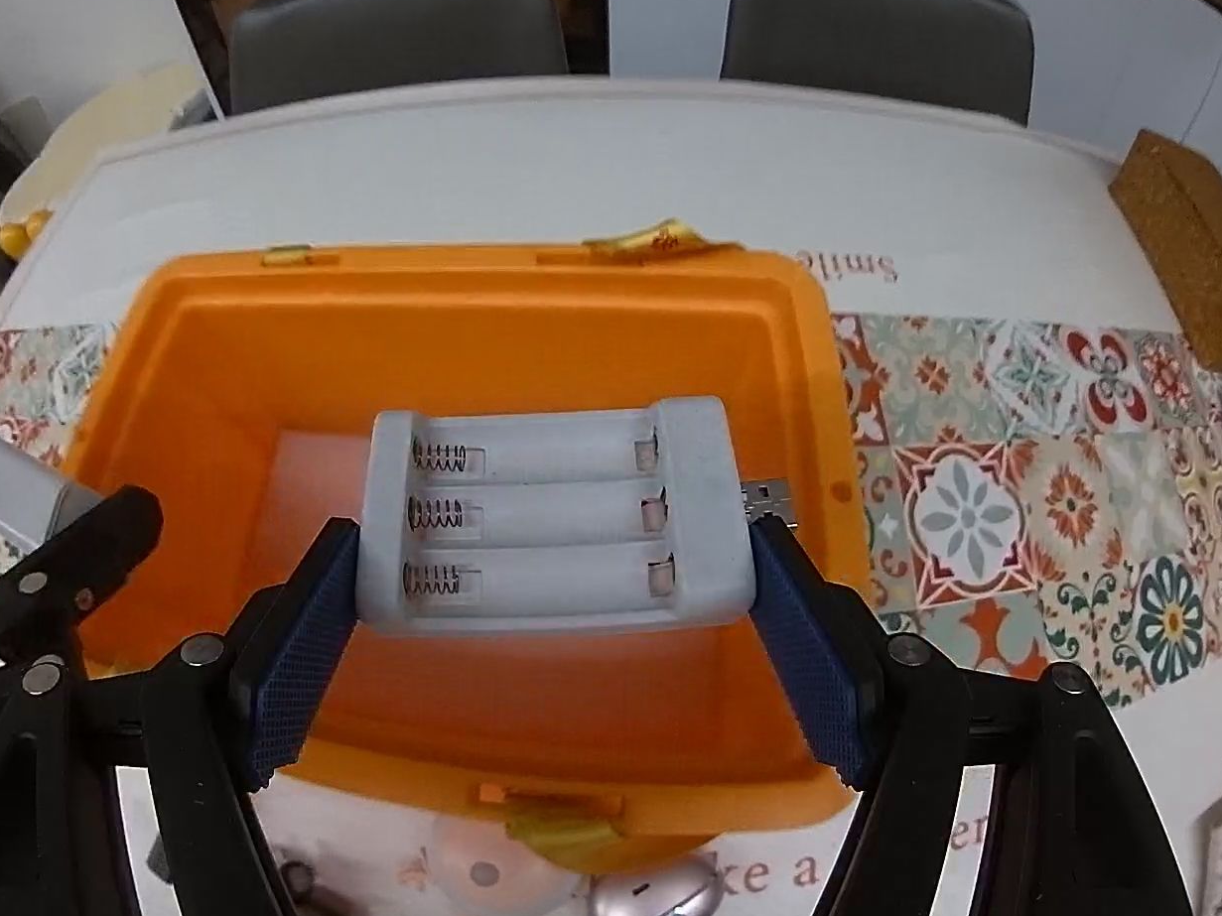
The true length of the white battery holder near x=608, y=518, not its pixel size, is 7.3 cm.
